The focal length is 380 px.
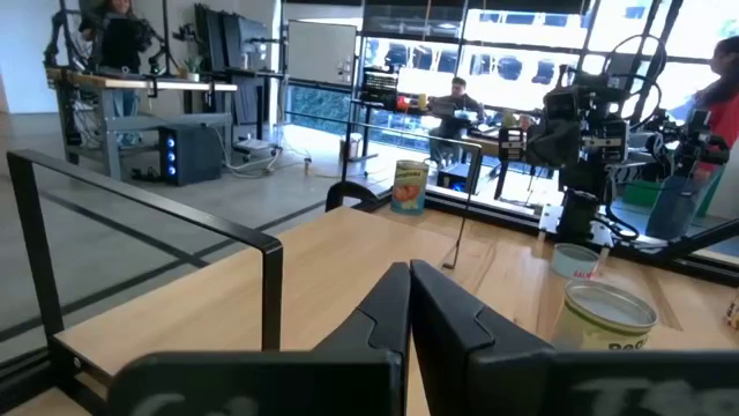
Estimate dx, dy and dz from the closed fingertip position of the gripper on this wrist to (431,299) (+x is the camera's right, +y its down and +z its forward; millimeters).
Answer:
(2, 0, -29)

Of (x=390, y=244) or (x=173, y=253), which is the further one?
(x=173, y=253)

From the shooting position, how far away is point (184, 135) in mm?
2988

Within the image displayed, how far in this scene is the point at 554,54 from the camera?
3.412 metres

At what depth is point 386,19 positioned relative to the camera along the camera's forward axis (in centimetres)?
405.1

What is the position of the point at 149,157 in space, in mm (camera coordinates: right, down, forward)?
(-1945, -470, 3230)

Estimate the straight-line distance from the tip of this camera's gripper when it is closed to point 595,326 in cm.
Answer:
24.9

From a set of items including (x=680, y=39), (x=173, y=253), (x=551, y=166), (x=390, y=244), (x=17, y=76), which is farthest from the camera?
(x=17, y=76)

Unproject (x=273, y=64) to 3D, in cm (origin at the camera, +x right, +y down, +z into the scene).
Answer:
(-114.9, -169.2, 427.5)

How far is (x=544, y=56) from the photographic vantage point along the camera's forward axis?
11.288 ft

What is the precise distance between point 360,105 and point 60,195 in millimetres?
2931

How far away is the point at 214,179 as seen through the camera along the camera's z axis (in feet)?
10.881

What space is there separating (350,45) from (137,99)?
228.9 centimetres

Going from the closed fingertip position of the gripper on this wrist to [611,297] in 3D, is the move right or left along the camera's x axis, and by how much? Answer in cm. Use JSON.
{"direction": "right", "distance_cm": 19.3}

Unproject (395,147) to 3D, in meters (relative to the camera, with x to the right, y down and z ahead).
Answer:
(0.262, -0.759, 4.418)

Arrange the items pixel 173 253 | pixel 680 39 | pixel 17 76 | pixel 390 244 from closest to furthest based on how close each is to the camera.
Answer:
pixel 390 244
pixel 173 253
pixel 680 39
pixel 17 76

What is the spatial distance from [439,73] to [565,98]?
359.3cm

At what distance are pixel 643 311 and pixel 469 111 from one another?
3.574m

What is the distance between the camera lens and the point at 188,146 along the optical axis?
119.74 inches

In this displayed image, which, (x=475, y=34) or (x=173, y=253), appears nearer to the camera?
(x=173, y=253)

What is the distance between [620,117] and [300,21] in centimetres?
449.7

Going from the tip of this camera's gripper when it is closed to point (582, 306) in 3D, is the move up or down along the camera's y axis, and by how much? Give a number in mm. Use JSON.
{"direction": "down", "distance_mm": 56}

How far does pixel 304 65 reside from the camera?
448.8cm

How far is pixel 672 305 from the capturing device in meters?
0.516

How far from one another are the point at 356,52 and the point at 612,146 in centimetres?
411.7

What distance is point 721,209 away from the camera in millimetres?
3497

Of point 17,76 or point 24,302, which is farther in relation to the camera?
point 17,76
